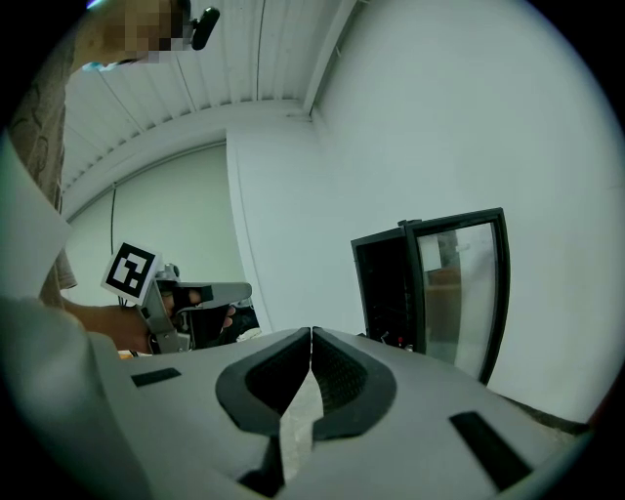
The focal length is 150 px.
Give me the depth of the spot at (359, 171). Use m. Leave out the unit. 1.047
Which is nearer to us in this shot, the spot at (385, 233) or the spot at (283, 115)? spot at (385, 233)
Point to the fridge, then give the depth in m. (391, 283), 0.778 metres
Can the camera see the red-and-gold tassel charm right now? No.
